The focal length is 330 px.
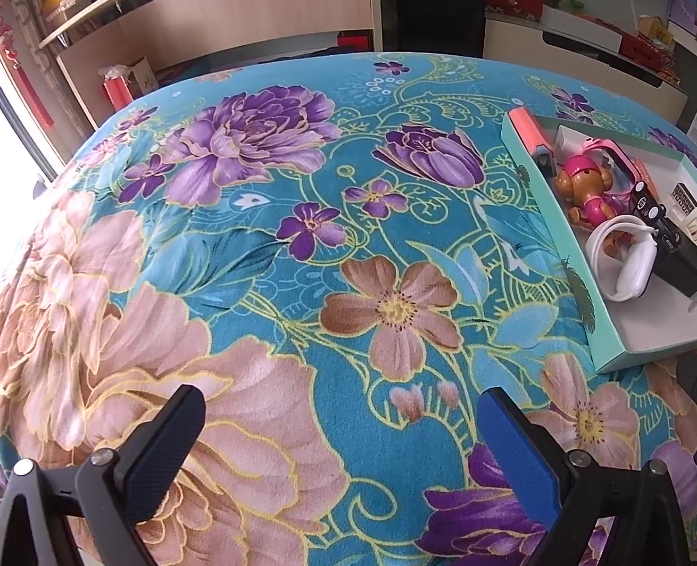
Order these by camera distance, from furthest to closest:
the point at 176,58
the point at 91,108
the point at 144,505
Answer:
the point at 176,58
the point at 91,108
the point at 144,505

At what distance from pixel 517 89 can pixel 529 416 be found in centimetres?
37.8

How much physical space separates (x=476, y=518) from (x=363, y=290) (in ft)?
0.455

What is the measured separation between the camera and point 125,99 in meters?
0.977

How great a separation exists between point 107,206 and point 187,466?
0.263 metres

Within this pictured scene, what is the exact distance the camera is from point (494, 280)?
0.601 ft

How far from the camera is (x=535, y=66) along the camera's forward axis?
101.5 cm

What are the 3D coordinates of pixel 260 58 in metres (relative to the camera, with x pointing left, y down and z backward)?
(0.452, -1.195, -1.391)

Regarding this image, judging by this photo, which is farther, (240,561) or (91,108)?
(91,108)

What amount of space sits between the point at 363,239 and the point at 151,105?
1.446ft

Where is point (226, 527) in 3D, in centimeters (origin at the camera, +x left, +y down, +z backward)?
(6.0, 12.1, -12.0)

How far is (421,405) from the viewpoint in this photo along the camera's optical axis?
148mm

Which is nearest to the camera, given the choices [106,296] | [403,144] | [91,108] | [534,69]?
[106,296]

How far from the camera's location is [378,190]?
23.3 cm

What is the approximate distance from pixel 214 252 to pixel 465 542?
22.8 centimetres

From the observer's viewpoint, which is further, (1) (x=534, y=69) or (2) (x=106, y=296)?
(1) (x=534, y=69)

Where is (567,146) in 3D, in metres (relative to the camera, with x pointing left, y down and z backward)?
(-0.194, -0.122, -0.223)

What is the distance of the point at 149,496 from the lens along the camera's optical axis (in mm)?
60

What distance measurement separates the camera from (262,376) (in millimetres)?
164

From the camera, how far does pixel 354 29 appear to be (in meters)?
1.126

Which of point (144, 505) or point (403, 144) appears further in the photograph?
point (403, 144)

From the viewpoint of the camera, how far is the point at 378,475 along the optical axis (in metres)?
0.132

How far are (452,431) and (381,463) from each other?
0.037 m
